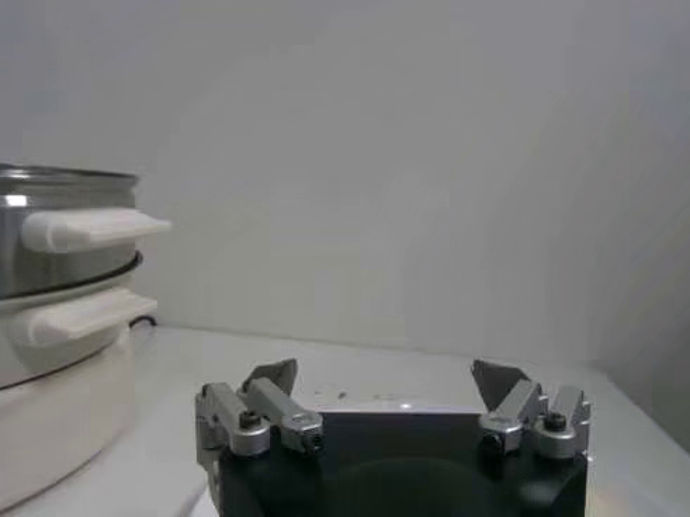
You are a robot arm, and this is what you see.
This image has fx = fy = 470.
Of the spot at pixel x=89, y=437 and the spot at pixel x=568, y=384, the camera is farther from the spot at pixel x=568, y=384.
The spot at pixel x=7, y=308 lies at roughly 0.276 meters from the camera.
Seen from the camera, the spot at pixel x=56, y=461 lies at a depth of 0.319 meters.
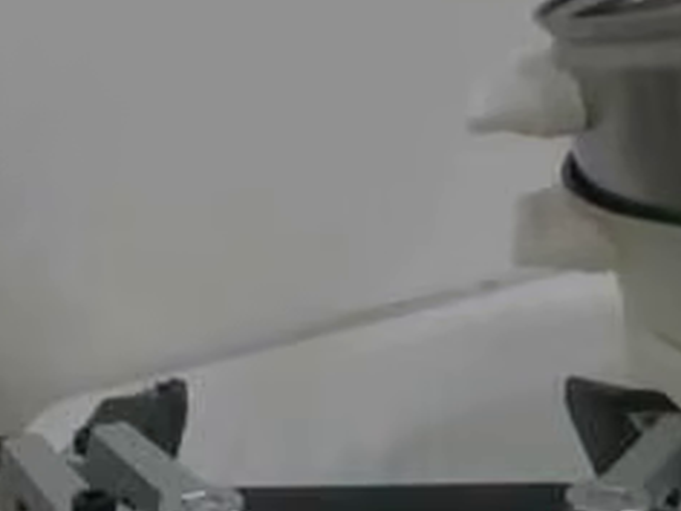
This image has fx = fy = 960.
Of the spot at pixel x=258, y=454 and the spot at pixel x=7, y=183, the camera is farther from the spot at pixel x=7, y=183.
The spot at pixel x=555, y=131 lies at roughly 0.368 meters from the camera.
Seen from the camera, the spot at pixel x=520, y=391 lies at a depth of 0.565 meters.
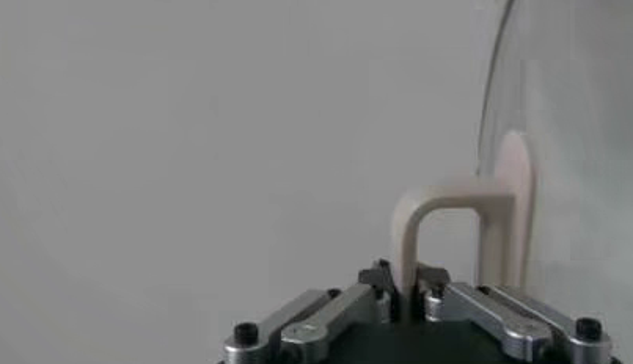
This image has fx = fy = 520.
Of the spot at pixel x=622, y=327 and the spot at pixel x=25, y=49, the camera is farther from the spot at pixel x=25, y=49.
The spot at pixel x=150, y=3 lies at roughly 0.581 meters from the camera.
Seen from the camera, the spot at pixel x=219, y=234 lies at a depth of 0.642 meters.
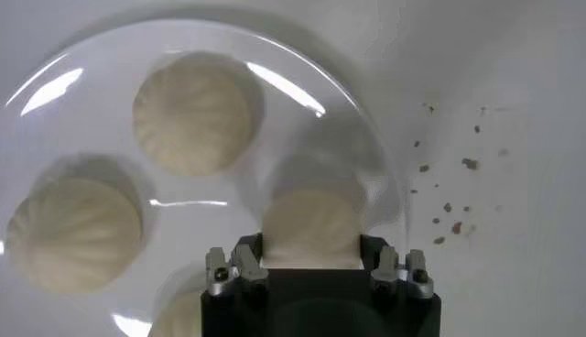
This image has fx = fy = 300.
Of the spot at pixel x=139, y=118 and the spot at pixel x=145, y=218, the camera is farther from the spot at pixel x=145, y=218.
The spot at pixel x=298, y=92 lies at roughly 0.229 meters from the camera.
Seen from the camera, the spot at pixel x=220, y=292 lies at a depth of 0.144 meters.
